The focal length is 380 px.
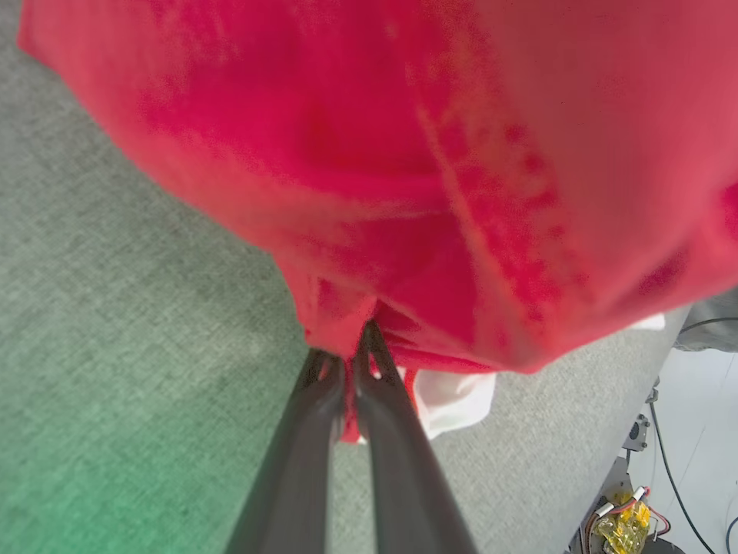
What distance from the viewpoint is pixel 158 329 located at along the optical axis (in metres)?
0.078

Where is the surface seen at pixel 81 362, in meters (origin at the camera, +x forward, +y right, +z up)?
(0.072, -0.057, -0.017)

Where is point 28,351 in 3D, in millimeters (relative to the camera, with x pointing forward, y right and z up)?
(68, -65, -14)

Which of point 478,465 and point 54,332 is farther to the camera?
point 478,465

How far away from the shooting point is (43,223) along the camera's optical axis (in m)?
0.069

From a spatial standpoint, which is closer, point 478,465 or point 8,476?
point 8,476

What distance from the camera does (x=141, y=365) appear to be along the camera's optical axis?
0.077 m

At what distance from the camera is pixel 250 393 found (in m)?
0.088

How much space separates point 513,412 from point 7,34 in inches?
6.67

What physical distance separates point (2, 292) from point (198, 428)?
0.153ft

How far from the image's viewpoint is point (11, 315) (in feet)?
0.218

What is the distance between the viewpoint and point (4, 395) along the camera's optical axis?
6.6 cm

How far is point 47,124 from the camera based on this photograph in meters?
0.069

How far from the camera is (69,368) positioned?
0.232 feet

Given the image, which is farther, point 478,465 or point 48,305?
point 478,465

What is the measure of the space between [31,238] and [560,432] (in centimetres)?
17.7

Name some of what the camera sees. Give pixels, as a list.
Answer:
- red garment (449, 169)

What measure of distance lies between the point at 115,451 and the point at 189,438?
0.014 metres
